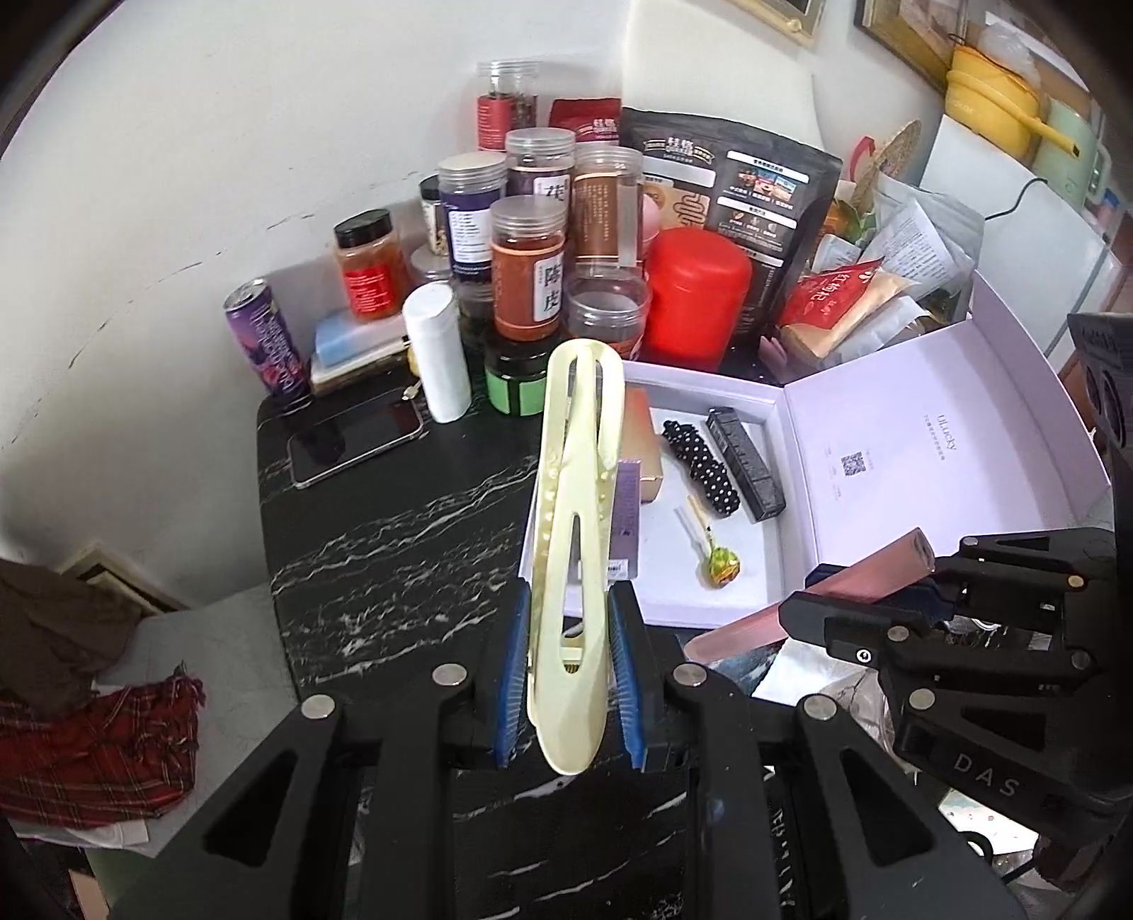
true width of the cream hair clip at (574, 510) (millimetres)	21
